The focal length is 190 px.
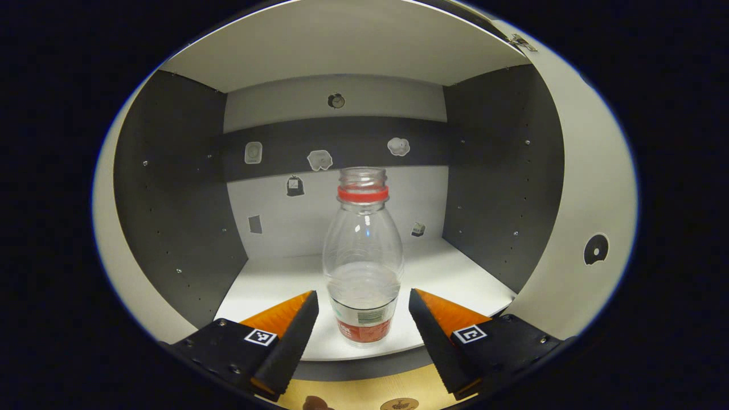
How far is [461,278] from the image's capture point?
0.280 m

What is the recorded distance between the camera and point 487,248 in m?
0.284

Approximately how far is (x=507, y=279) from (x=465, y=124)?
1.146 ft

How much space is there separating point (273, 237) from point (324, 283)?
15.8 centimetres

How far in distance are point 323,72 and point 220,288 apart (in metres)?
0.499

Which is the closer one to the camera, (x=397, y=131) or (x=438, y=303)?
(x=438, y=303)

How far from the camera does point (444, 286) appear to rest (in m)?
0.268

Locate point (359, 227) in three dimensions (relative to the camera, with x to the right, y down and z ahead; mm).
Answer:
(-3, 15, 118)

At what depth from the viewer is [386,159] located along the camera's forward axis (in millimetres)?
352

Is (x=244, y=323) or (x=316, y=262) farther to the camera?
(x=316, y=262)

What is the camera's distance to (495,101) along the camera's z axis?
0.650 ft

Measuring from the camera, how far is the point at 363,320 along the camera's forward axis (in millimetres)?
128

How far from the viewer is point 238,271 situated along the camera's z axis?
292mm

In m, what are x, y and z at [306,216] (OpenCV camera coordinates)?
(-0.116, 0.019, 0.353)

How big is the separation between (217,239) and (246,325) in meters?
0.256

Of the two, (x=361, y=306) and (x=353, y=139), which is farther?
(x=353, y=139)

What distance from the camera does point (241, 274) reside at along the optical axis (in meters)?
0.296

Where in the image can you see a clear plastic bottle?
(363, 256)
